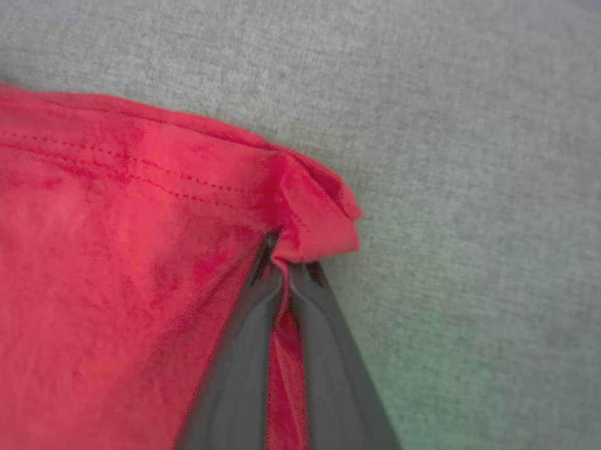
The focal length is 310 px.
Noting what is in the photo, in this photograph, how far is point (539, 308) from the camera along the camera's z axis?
0.100m

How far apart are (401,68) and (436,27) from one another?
19 mm

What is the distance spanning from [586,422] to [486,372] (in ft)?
0.119

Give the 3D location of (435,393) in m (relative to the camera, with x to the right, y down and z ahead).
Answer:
(0.042, 0.053, 0.098)

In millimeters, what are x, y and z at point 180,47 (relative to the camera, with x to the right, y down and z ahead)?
(-42, -63, 104)

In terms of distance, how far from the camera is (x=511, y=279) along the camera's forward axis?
10.1 centimetres

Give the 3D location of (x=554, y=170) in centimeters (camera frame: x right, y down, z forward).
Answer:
(8.3, -1.8, 10.3)

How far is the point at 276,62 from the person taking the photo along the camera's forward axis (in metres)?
0.102

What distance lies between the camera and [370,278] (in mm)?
99

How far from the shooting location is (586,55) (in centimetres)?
10.7

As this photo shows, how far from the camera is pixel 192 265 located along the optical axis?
97mm

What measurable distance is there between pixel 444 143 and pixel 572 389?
89mm

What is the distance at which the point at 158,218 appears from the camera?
9.8 cm

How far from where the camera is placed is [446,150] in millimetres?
103

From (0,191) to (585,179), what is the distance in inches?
7.80

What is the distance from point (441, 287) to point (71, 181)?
130mm

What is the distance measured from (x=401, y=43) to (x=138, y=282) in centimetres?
11.9

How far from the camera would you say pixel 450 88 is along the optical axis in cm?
10.3
